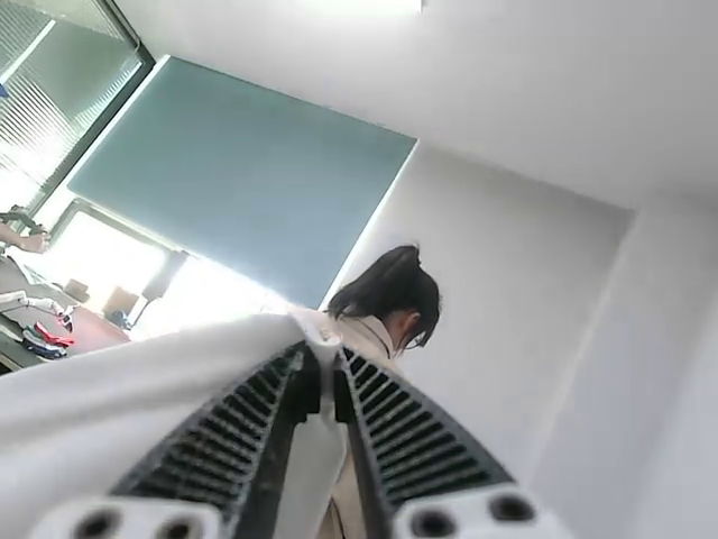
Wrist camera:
Judging by eye, the point at (361,148) is 1.80 m from the camera.
Along the camera's viewing axis, the point at (249,39) is 1.71 m out.
From the viewpoint of this photo, the point at (147,213) is 1.91 m away.
The distance between the lens and the point at (466,209) is 1.62 m.
